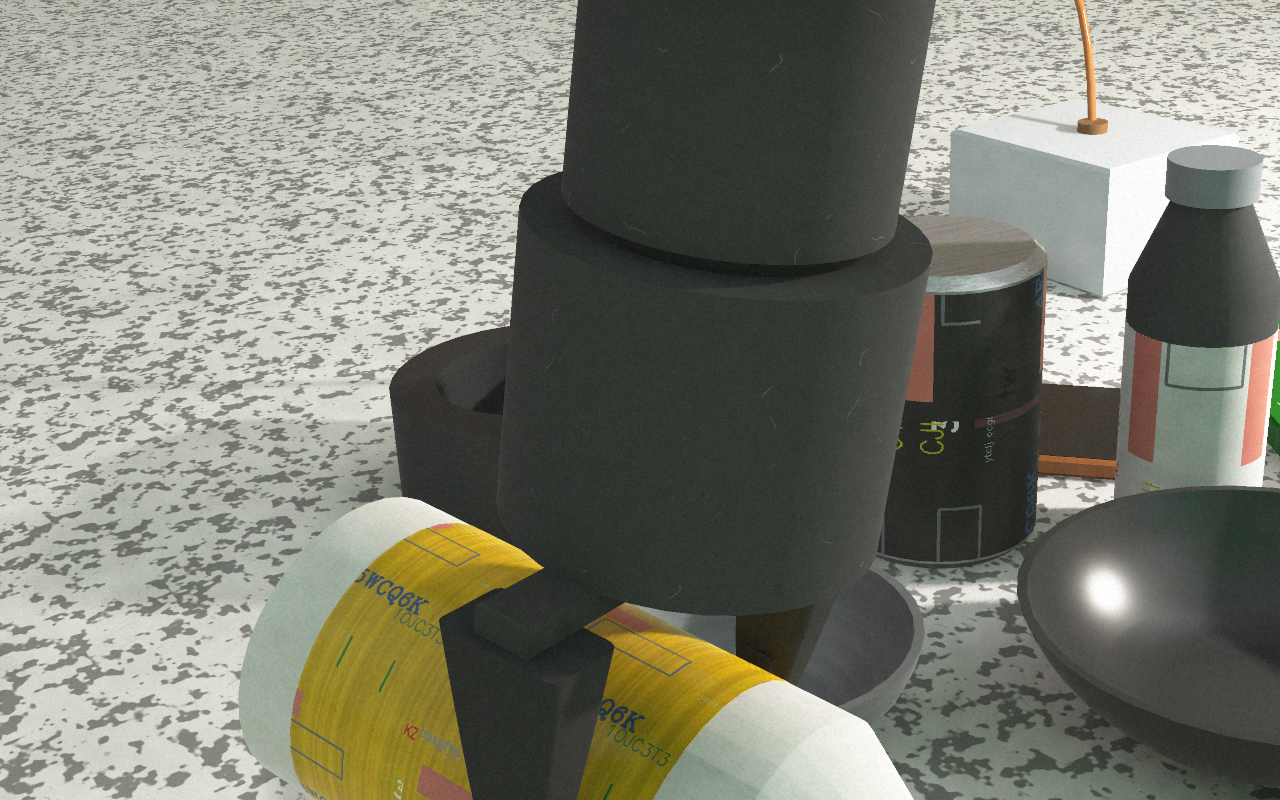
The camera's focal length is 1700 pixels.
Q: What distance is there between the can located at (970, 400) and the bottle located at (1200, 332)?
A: 7.7 cm
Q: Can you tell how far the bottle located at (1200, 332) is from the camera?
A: 55.9 cm
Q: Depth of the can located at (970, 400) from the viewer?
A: 57.5 cm
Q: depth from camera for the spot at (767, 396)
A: 24.9 cm
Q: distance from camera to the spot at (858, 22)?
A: 23.5 cm
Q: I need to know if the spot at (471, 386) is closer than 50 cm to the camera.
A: no
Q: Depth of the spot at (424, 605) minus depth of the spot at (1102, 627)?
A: -22.0 cm
